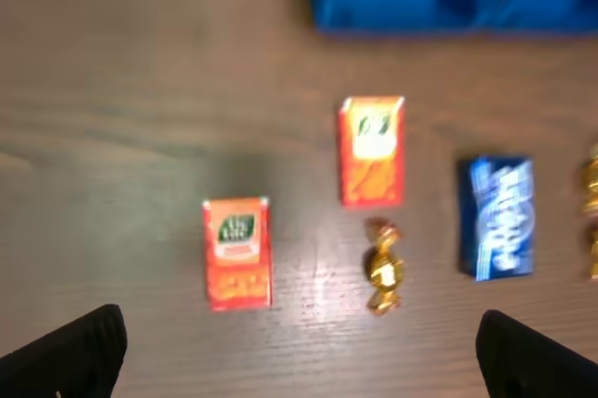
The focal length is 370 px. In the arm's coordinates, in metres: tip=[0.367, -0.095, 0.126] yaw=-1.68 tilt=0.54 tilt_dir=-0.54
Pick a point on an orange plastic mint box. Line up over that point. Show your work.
Orange plastic mint box: at (235, 217)
Where the gripper would land: (256, 260)
Error right in the picture: about -0.013 m
Error up in the picture: about 0.026 m
Picture right, in the arm's axes = (cos(yaw), sin(yaw)) = (cos(-1.68), sin(-1.68)) = (-0.109, -0.994)
Picture up, in the arm's axes = (-sin(yaw), cos(yaw)) = (0.994, -0.109)
Move = error right * picture right + error up * picture up = -0.013 * (-0.109, -0.994) + 0.026 * (0.994, -0.109) = (0.027, 0.010) m
Goal = tip + move = (0.367, -0.095) + (0.027, 0.010) = (0.394, -0.085) m
Length of the move = sqrt(0.027^2 + 0.010^2) = 0.029 m
Already lined up (within 0.02 m)? 0.029 >= 0.02, so no
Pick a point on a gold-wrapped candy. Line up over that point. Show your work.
Gold-wrapped candy: at (385, 270)
Where the gripper would land: (256, 260)
Error right in the picture: about 0.081 m
Error up in the picture: about -0.007 m
Picture right, in the arm's axes = (cos(yaw), sin(yaw)) = (cos(-1.68), sin(-1.68)) = (-0.109, -0.994)
Picture up, in the arm's axes = (-sin(yaw), cos(yaw)) = (0.994, -0.109)
Move = error right * picture right + error up * picture up = 0.081 * (-0.109, -0.994) + (-0.007) * (0.994, -0.109) = (-0.016, -0.080) m
Goal = tip + move = (0.367, -0.095) + (-0.016, -0.080) = (0.351, -0.175) m
Length of the move = sqrt((-0.016)^2 + (-0.080)^2) = 0.082 m
Already lined up (within 0.02 m)? 0.082 >= 0.02, so no
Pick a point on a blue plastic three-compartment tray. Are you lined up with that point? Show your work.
Blue plastic three-compartment tray: at (360, 12)
Where the gripper would land: (256, 260)
Error right in the picture: about 0.056 m
Error up in the picture: about 0.145 m
Picture right, in the arm's axes = (cos(yaw), sin(yaw)) = (cos(-1.68), sin(-1.68)) = (-0.109, -0.994)
Picture up, in the arm's axes = (-sin(yaw), cos(yaw)) = (0.994, -0.109)
Move = error right * picture right + error up * picture up = 0.056 * (-0.109, -0.994) + 0.145 * (0.994, -0.109) = (0.138, -0.071) m
Goal = tip + move = (0.367, -0.095) + (0.138, -0.071) = (0.505, -0.166) m
Length of the move = sqrt(0.138^2 + (-0.071)^2) = 0.155 m
Lined up (within 0.02 m)? 0.155 >= 0.02, so no
